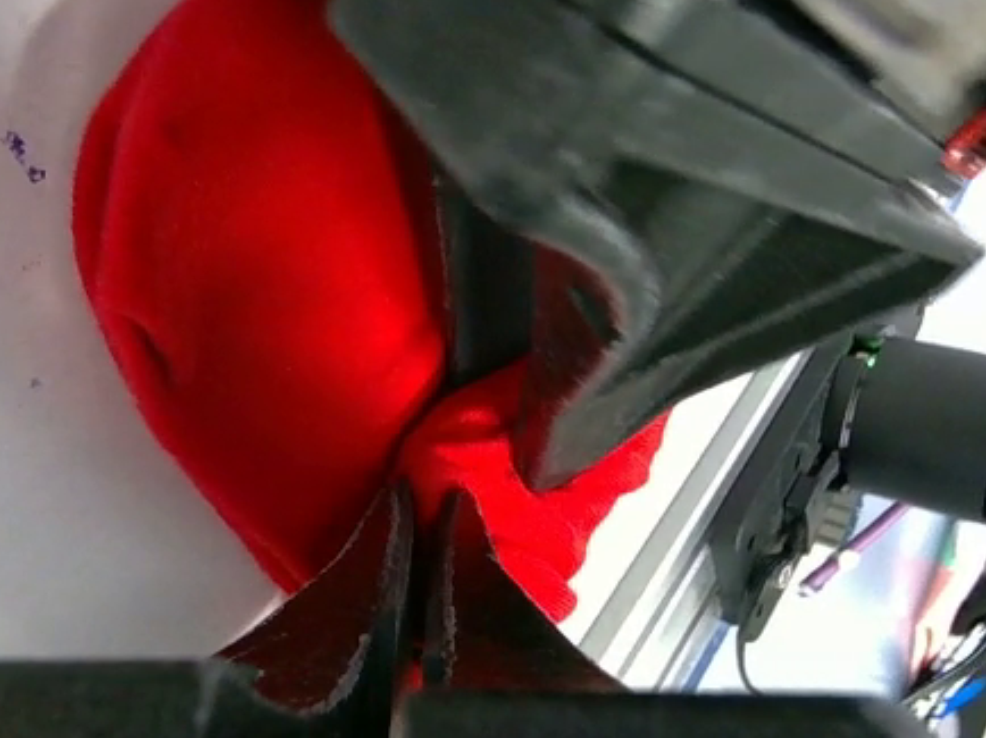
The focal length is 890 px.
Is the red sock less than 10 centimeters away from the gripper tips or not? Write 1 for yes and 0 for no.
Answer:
1
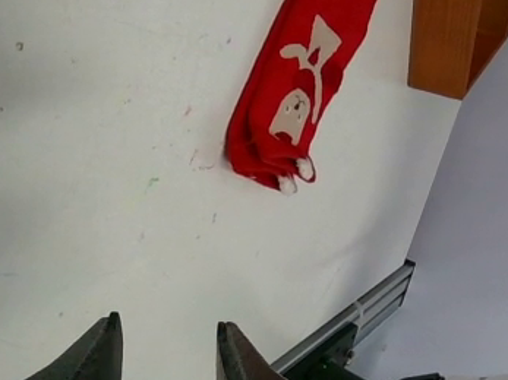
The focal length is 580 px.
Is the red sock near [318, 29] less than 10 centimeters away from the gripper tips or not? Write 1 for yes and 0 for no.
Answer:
0
